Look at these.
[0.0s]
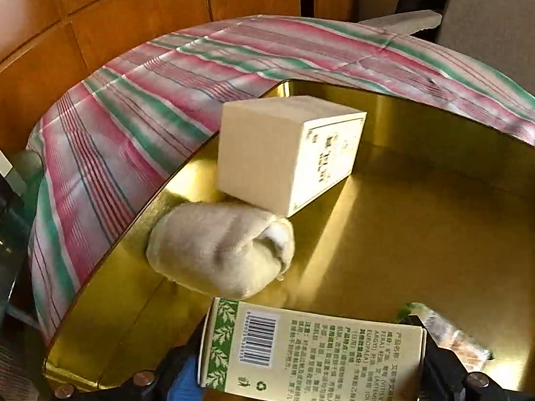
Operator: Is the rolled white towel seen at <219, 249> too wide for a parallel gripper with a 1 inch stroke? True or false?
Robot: true
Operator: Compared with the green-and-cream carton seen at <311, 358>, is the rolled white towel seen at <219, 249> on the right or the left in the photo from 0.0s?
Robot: left
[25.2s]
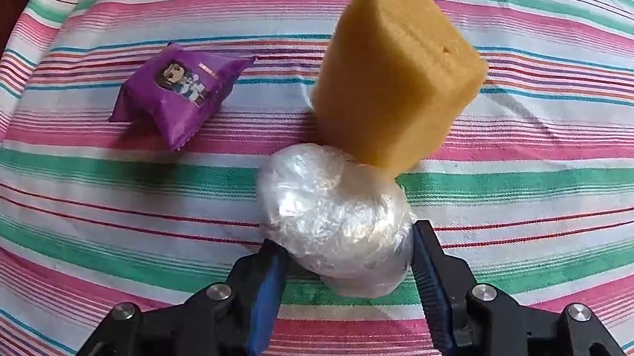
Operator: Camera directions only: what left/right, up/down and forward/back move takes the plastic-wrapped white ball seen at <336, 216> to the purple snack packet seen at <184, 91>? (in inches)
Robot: 2.5 to the left / 1.7 up / 0.9 forward
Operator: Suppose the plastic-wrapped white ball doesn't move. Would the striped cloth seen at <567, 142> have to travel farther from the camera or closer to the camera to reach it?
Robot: closer
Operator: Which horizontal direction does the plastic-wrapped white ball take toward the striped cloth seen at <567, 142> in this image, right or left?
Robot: right
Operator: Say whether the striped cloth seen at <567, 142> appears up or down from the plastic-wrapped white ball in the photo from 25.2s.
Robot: up
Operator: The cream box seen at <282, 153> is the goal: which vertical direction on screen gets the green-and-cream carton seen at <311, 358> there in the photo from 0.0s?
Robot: up
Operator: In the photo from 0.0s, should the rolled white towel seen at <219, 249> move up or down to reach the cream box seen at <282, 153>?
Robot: up
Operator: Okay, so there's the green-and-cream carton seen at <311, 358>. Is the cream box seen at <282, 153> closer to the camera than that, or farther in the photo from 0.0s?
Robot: farther
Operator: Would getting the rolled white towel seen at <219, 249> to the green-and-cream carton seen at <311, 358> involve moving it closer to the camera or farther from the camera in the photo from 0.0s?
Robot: closer
